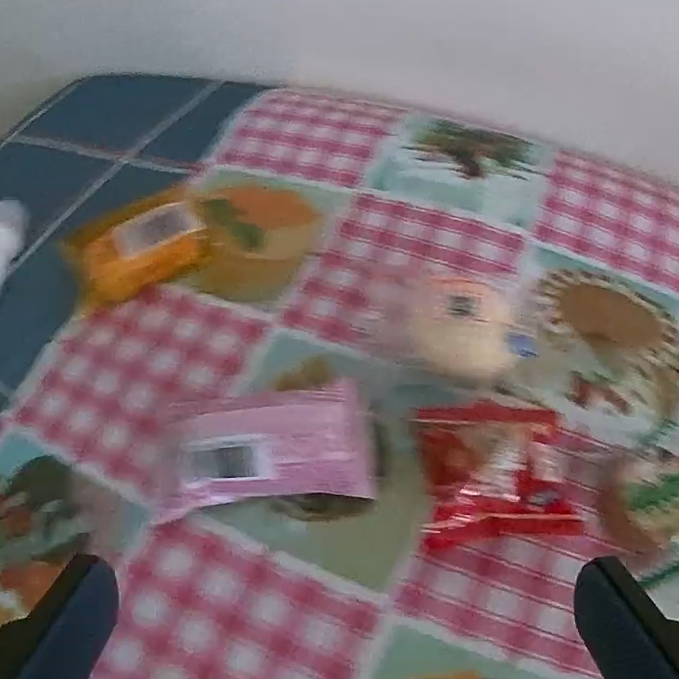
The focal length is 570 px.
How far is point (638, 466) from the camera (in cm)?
24.6
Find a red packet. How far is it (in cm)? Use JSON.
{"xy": [491, 460], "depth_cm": 22.9}
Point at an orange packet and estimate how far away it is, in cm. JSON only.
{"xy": [146, 243], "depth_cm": 31.8}
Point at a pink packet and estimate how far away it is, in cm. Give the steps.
Location: (264, 444)
Opposite edges: (169, 459), (369, 437)
Size in the image = √((369 − 169)² + (459 − 437)²) = 201 px
True size ≈ 9.2 cm
Depth = focal length × true size ÷ size in the image = 570 × 9.2 ÷ 201 = 26.1 cm
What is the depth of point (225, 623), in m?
0.240
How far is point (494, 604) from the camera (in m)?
0.238
